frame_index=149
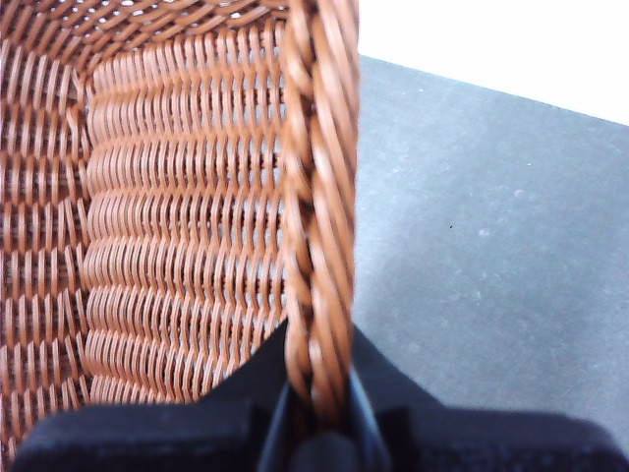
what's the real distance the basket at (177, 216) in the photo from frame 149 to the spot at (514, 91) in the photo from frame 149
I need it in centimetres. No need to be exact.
65
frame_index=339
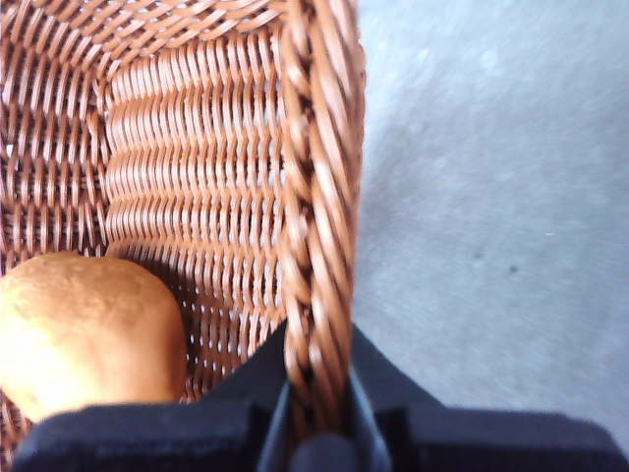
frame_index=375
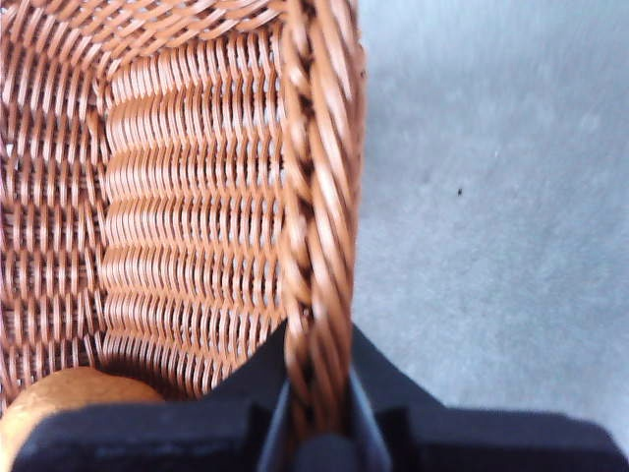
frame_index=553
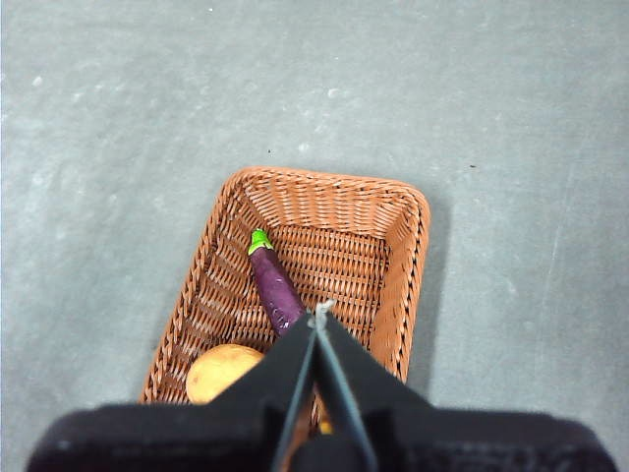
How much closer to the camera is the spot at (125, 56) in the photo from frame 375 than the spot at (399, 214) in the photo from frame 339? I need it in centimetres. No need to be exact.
14
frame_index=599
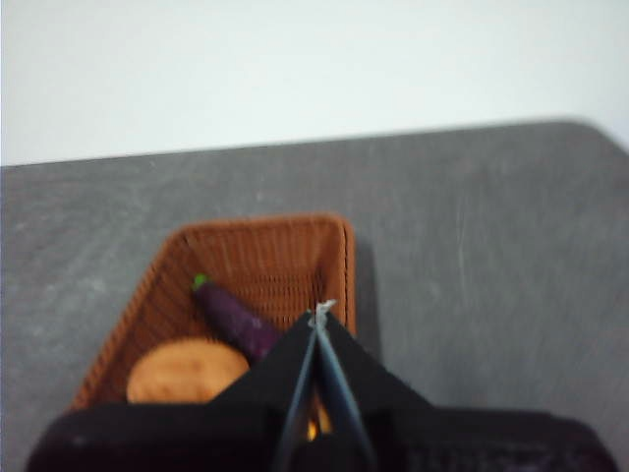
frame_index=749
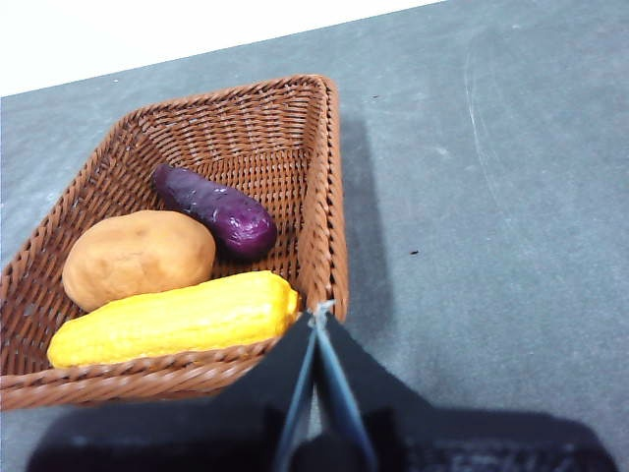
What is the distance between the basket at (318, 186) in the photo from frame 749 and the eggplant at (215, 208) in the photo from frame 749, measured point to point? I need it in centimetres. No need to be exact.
7
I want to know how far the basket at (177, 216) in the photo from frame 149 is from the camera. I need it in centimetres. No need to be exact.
20
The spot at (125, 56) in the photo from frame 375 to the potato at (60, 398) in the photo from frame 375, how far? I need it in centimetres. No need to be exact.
16
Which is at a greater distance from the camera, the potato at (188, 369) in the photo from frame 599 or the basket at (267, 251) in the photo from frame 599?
basket
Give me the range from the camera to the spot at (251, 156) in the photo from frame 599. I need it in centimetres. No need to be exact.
75
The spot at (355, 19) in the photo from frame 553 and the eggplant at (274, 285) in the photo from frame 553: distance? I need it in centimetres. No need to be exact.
40
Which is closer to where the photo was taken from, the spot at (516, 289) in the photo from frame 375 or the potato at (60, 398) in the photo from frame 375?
potato at (60, 398) in the photo from frame 375
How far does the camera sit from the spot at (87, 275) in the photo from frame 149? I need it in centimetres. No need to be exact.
23
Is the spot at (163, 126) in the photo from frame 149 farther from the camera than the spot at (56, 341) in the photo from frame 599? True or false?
False.
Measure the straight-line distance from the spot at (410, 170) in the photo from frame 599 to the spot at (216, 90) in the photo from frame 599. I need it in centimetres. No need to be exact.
34
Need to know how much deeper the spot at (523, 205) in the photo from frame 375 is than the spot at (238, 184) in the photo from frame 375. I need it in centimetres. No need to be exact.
9
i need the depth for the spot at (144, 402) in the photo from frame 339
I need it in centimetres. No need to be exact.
16
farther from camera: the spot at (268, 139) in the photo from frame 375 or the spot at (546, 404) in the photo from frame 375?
spot at (546, 404) in the photo from frame 375
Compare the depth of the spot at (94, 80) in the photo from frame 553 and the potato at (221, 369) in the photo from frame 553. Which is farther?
spot at (94, 80) in the photo from frame 553
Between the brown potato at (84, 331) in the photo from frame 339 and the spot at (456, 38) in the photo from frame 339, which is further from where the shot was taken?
spot at (456, 38) in the photo from frame 339
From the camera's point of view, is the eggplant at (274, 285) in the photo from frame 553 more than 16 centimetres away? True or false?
True.
